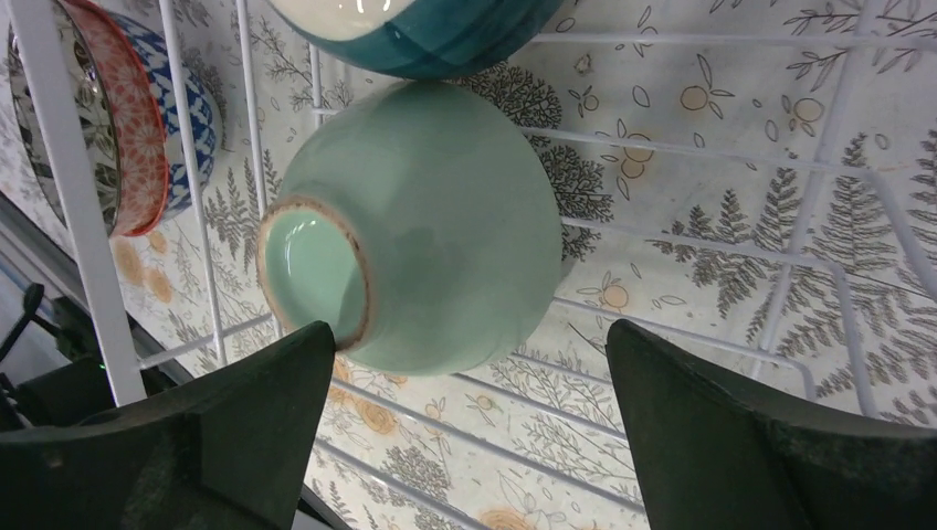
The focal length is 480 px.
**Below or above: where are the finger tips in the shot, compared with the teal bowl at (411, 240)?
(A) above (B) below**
B

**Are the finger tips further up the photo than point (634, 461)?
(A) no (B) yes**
B

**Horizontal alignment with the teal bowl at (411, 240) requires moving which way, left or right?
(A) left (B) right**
A

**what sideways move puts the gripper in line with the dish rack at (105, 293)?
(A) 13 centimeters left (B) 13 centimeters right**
A

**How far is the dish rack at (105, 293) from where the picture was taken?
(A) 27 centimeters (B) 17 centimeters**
B

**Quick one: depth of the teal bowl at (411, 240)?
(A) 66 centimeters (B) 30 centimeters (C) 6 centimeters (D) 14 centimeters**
D

